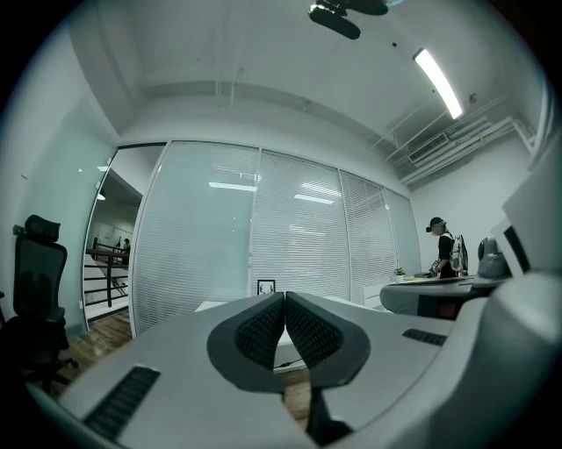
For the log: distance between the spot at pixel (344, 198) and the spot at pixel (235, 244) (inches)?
I get 56.4 in.
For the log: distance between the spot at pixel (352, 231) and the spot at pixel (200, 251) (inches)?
I get 65.6 in.
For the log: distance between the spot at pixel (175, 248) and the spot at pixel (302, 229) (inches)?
I get 48.1 in.
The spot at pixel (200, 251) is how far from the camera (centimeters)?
Its depth is about 103.1 cm.
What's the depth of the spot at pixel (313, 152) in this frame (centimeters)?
It's roughly 169.1 cm from the lens.
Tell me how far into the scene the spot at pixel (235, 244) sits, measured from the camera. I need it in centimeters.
Around 113.3 cm.
